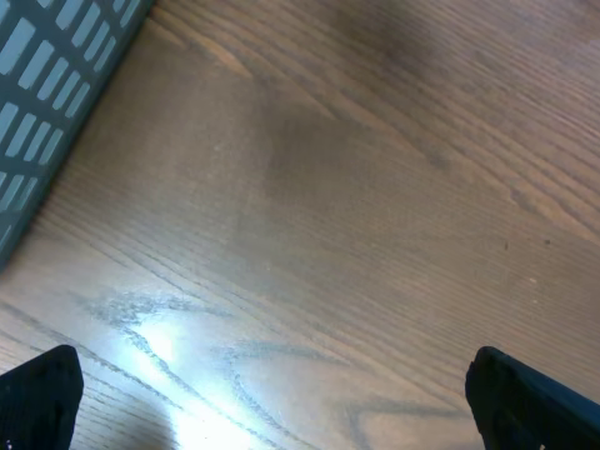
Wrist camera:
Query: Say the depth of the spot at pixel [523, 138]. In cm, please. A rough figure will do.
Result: 37
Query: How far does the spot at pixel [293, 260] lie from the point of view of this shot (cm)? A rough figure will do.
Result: 34
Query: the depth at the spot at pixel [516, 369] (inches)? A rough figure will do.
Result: 3
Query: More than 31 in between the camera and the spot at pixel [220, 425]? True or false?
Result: false
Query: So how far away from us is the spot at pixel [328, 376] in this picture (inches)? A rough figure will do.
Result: 13
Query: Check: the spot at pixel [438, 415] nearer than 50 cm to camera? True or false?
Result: true
